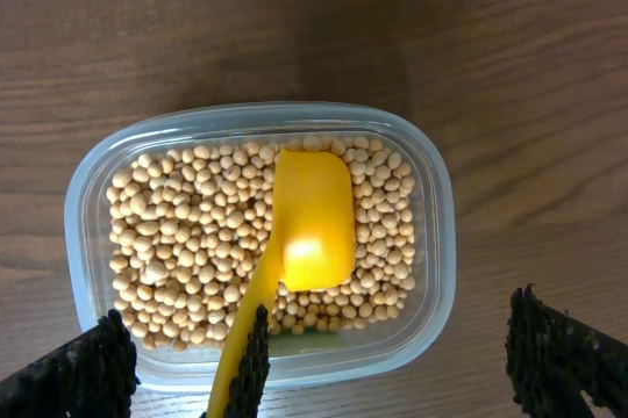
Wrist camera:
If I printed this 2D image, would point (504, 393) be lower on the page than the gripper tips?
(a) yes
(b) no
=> a
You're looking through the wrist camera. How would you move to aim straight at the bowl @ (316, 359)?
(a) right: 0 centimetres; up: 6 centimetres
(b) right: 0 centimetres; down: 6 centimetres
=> b
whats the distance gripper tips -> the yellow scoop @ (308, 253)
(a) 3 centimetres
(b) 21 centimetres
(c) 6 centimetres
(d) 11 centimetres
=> c
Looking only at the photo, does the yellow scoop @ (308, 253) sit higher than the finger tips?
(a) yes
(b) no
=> a
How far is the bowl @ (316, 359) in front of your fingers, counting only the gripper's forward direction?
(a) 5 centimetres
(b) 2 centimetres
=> a
